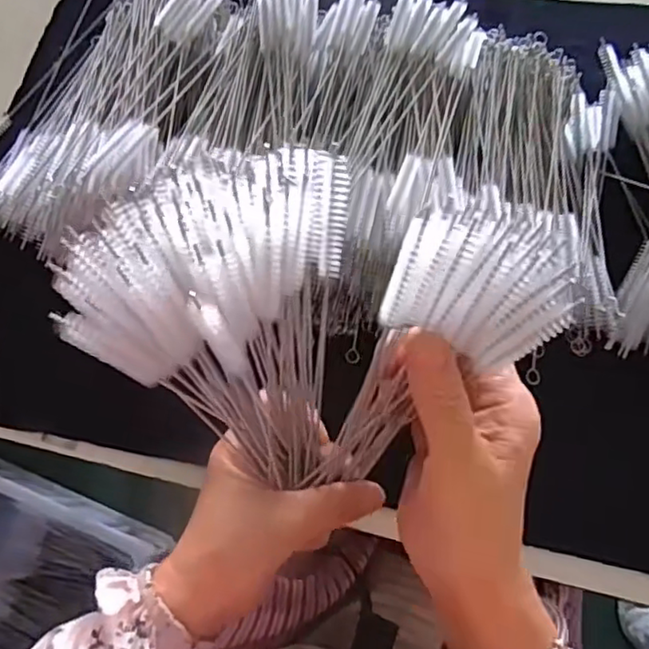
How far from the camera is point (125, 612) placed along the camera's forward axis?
0.304 m

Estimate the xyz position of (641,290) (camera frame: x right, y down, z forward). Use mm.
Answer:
(217, -24, 440)

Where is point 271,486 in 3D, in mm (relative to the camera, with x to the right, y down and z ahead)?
(-28, 83, 324)

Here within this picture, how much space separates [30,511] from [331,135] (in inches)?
30.21

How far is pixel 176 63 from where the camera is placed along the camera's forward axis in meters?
0.416

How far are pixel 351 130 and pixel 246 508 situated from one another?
24.2 centimetres

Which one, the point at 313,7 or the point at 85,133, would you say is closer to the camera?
the point at 85,133

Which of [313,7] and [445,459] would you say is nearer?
[445,459]

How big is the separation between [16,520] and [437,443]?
84.0 centimetres

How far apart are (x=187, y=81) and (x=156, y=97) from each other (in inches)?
1.03

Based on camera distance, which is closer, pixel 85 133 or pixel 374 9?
pixel 85 133

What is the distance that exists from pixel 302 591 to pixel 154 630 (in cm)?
17.5

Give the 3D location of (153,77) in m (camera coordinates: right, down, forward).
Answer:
(-0.117, -0.169, 0.407)

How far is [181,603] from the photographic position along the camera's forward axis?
0.308 metres

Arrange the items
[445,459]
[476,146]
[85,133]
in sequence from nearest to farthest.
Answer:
1. [445,459]
2. [85,133]
3. [476,146]

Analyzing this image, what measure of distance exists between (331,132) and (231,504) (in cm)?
23.8

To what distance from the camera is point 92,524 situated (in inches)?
34.36

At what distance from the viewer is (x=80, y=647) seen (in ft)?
1.009

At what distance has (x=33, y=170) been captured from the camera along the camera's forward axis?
0.383 metres

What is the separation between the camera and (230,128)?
0.395m

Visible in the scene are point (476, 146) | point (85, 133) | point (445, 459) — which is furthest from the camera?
point (476, 146)

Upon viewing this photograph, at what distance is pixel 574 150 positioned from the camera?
48.4cm

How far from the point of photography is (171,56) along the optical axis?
16.47 inches
